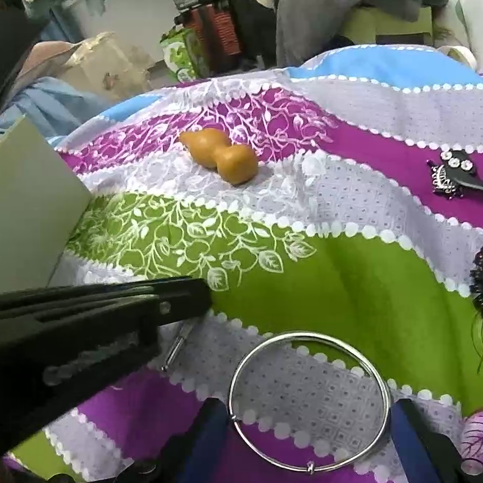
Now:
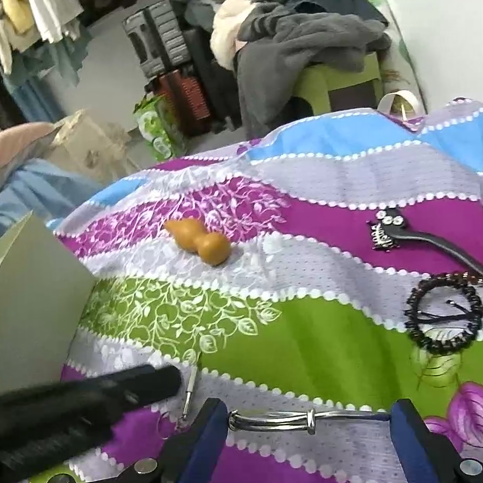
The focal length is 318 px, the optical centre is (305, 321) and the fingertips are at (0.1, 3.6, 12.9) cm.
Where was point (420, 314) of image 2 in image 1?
out of view
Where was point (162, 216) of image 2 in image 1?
[178, 129]
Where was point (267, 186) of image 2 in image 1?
[311, 103]
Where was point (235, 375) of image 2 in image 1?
[249, 322]
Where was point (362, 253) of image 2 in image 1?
[421, 194]
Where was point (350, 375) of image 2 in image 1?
[404, 341]
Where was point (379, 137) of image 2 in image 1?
[445, 76]
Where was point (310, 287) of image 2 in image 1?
[362, 223]
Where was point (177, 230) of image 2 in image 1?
[193, 141]
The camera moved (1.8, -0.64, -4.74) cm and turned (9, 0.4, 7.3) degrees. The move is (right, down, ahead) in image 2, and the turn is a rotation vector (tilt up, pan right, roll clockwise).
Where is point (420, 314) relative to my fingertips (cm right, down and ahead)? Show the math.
In image 1: out of view, so can't triangulate
Depth ≈ 19.8 cm
Right of the camera ≈ 7.5 cm
Down from the camera ≈ -0.4 cm
Offset = (right, down, depth) - fingertips = (7.5, -0.4, 19.8) - (0.1, 3.6, 12.9) = (7.4, -4.0, 6.9) cm
Between the fingers? no
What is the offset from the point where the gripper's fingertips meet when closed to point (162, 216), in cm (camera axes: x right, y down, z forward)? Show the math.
In image 1: (178, 129)
Lens distortion: too large to triangulate
Depth ≈ 29.4 cm
Right of the camera ≈ -15.0 cm
Down from the camera ≈ -11.0 cm
Offset = (right, down, depth) - fingertips = (-15.0, -11.0, 29.4) - (0.1, 3.6, 12.9) = (-15.1, -14.6, 16.5) cm
Between the fingers? no
